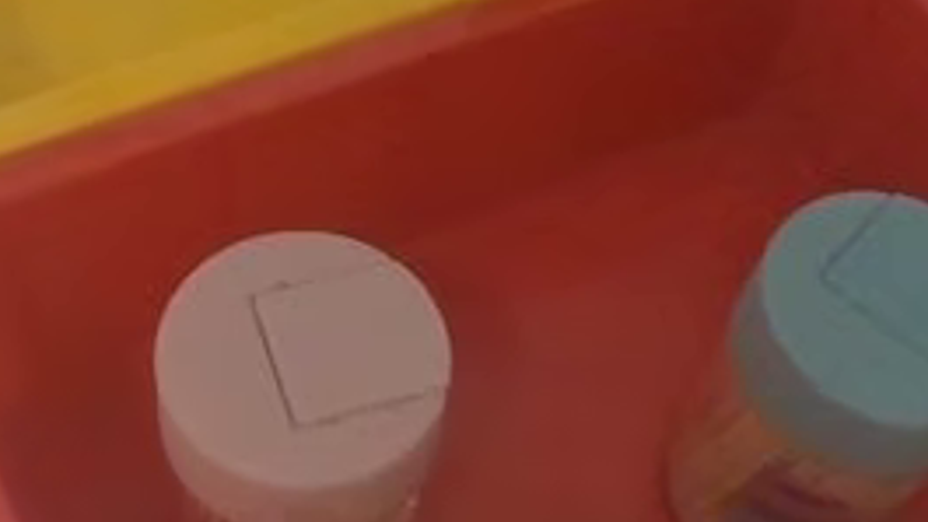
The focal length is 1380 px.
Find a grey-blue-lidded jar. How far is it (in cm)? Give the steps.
Pixel: (880, 331)
Opposite edges: (744, 294), (927, 477)
Size in the image = √((927 - 744)² + (477 - 294)²) = 259 px
Actual size ≈ 4.7 cm
Distance = focal length · actual size / size in the image = 1380 · 4.7 / 259 = 25.0 cm
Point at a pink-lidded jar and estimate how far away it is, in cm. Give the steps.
Pixel: (302, 366)
Opposite edges: (162, 434), (439, 434)
Size in the image = 439 - 162 = 277 px
Actual size ≈ 4.5 cm
Distance = focal length · actual size / size in the image = 1380 · 4.5 / 277 = 22.4 cm
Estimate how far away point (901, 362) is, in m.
0.235
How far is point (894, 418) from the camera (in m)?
0.230
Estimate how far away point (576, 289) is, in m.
0.332
